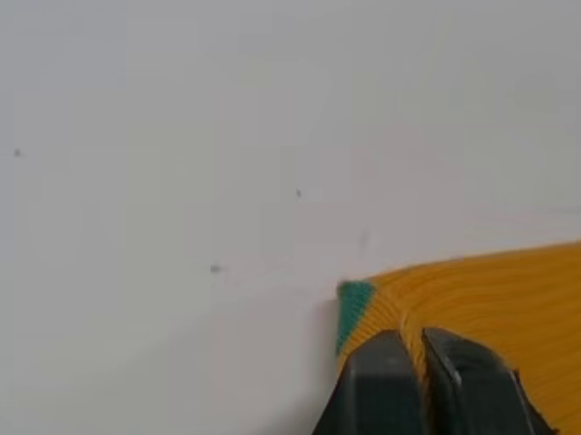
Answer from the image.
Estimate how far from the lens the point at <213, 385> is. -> The distance between the lens and the point at <213, 385> is 4.3in.
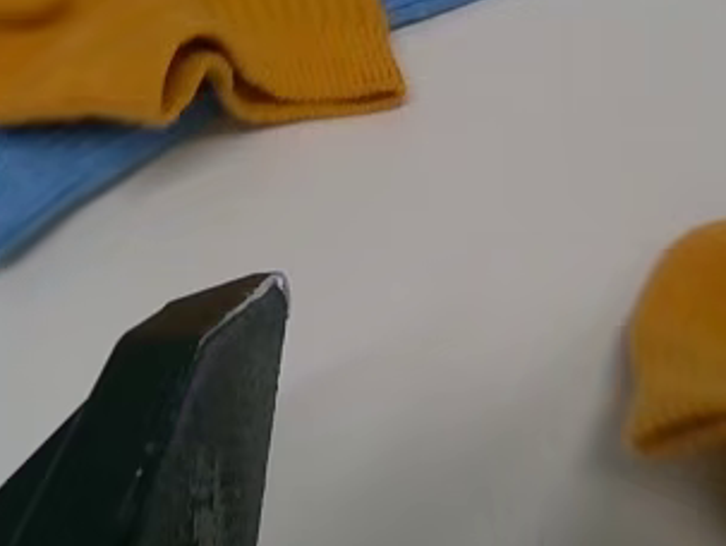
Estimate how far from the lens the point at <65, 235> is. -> The distance between the lens and the point at <65, 235> is 6.8in.
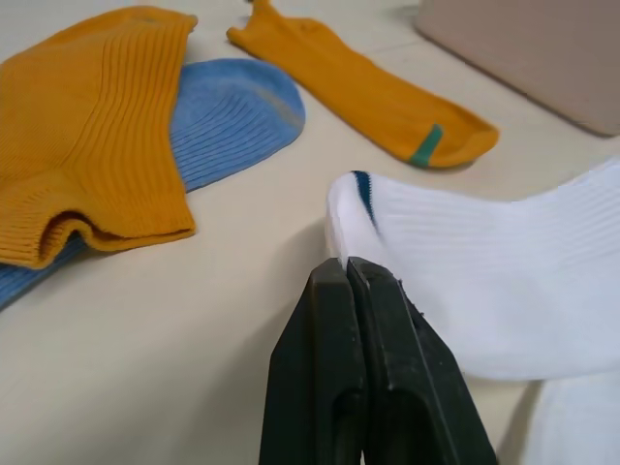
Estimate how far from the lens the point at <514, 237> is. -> The distance between the lens and the point at <514, 237> is 6.7in.
